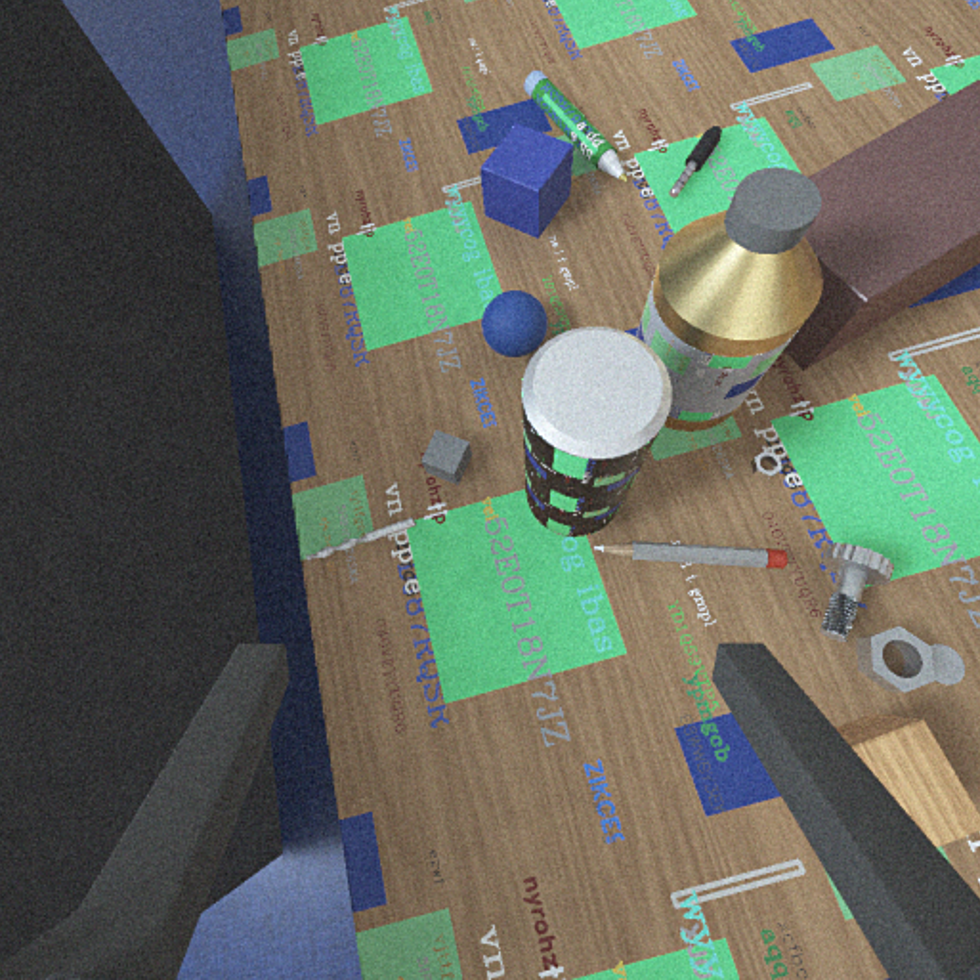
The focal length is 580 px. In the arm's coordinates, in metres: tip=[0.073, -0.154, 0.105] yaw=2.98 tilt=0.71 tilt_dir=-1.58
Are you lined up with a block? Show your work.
Block: at (916, 774)
Where the gripper would land if lowered straight down: (521, 668)
Gap right in the image ≈ 0.157 m
Gap up in the image ≈ -0.040 m
Image right, in the arm's axes = (cos(yaw), sin(yaw)) = (cos(2.98), sin(2.98)) = (-0.987, 0.161)
Image up, in the arm's axes = (-sin(yaw), cos(yaw)) = (-0.161, -0.987)
Move = gap right × image right + gap up × image up = 0.157 × (-0.987, 0.161) + (-0.040) × (-0.161, -0.987) = (-0.149, 0.065) m
New position = tip + move = (0.073, -0.154) + (-0.149, 0.065) = (-0.076, -0.089) m
Length of the move = √((-0.149)² + 0.065²) = 0.163 m
Lined up (within 0.02 m)? 0.163 ≥ 0.02, so no
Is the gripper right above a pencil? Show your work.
Pencil: at (700, 554)
Where the gripper would land if lowered straight down: (521, 668)
Gap right in the image ≈ 0.096 m
Gap up in the image ≈ 0.054 m
Image right, in the arm's axes = (cos(yaw), sin(yaw)) = (cos(2.98), sin(2.98)) = (-0.987, 0.161)
Image up, in the arm's axes = (-sin(yaw), cos(yaw)) = (-0.161, -0.987)
Move = gap right × image right + gap up × image up = 0.096 × (-0.987, 0.161) + 0.054 × (-0.161, -0.987) = (-0.103, -0.038) m
New position = tip + move = (0.073, -0.154) + (-0.103, -0.038) = (-0.030, -0.192) m
Length of the move = √((-0.103)² + (-0.038)²) = 0.110 m
Lined up (within 0.02 m)? 0.110 ≥ 0.02, so no
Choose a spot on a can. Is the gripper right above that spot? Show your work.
Can: at (589, 425)
Where the gripper would land if lowered straight down: (521, 668)
Gap right in the image ≈ 0.030 m
Gap up in the image ≈ 0.078 m
Image right, in the arm's axes = (cos(yaw), sin(yaw)) = (cos(2.98), sin(2.98)) = (-0.987, 0.161)
Image up, in the arm's axes = (-sin(yaw), cos(yaw)) = (-0.161, -0.987)
Move = gap right × image right + gap up × image up = 0.030 × (-0.987, 0.161) + 0.078 × (-0.161, -0.987) = (-0.042, -0.072) m
New position = tip + move = (0.073, -0.154) + (-0.042, -0.072) = (0.031, -0.226) m
Length of the move = √((-0.042)² + (-0.072)²) = 0.083 m
Lined up (within 0.02 m)? 0.083 ≥ 0.02, so no
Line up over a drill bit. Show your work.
Drill bit: at (365, 537)
Where the gripper would land if lowered straight down: (521, 668)
Gap right in the image ≈ -0.084 m
Gap up in the image ≈ 0.069 m
Image right, in the arm's axes = (cos(yaw), sin(yaw)) = (cos(2.98), sin(2.98)) = (-0.987, 0.161)
Image up, in the arm's axes = (-sin(yaw), cos(yaw)) = (-0.161, -0.987)
Move = gap right × image right + gap up × image up = -0.084 × (-0.987, 0.161) + 0.069 × (-0.161, -0.987) = (0.072, -0.082) m
New position = tip + move = (0.073, -0.154) + (0.072, -0.082) = (0.145, -0.236) m
Length of the move = √(0.072² + (-0.082)²) = 0.109 m
Lined up before moving (within 0.02 m)? 0.109 ≥ 0.02, so no
